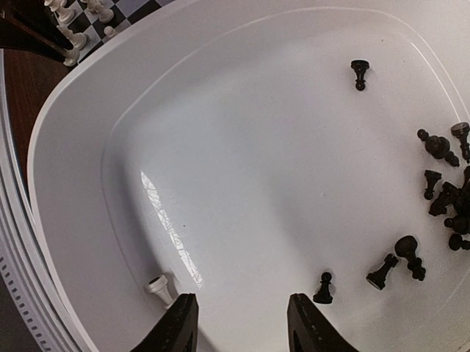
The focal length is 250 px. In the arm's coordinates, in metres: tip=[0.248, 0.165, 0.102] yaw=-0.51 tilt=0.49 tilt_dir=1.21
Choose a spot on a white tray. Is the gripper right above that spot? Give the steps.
White tray: pixel (213, 153)
Where the gripper would land: (251, 255)
Gap right in the image ≈ -0.027 m
Gap up in the image ≈ 0.078 m
Image right, in the arm's axes = (cos(yaw), sin(yaw)) = (cos(-0.51), sin(-0.51)) = (0.873, -0.488)
Image up, in the arm's axes = (-sin(yaw), cos(yaw)) = (0.488, 0.873)
Move = gap right × image right + gap up × image up = -0.027 × (0.873, -0.488) + 0.078 × (0.488, 0.873) = (0.014, 0.081) m
Goal = tip + move = (0.248, 0.165) + (0.014, 0.081) = (0.262, 0.246) m
Length of the move = √(0.014² + 0.081²) = 0.082 m
Lined up (within 0.02 m)? 0.082 ≥ 0.02, so no
